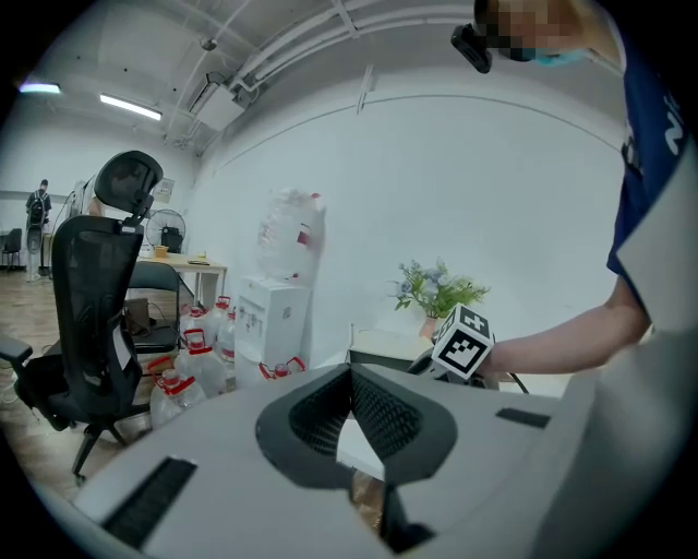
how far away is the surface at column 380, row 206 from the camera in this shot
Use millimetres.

786 millimetres

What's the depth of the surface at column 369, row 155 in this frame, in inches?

32.0 inches

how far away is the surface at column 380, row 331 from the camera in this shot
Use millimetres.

473 millimetres

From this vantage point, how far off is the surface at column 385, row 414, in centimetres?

6.7 centimetres

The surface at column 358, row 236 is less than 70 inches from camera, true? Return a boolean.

true

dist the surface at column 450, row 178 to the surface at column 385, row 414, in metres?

0.909 metres

